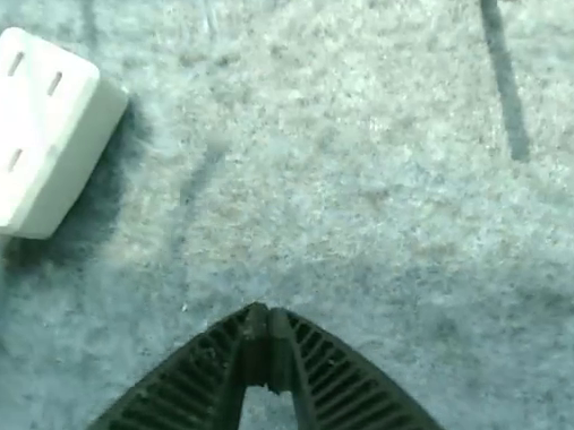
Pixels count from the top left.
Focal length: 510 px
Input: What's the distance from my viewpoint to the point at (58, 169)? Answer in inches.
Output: 5.2 inches
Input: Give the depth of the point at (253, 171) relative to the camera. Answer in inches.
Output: 5.6 inches
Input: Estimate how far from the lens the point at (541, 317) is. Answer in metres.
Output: 0.134 metres
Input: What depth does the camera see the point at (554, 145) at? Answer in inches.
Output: 5.4 inches
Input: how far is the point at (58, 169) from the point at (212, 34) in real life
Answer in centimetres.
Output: 5.7 centimetres
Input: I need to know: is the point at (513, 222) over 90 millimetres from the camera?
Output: Yes
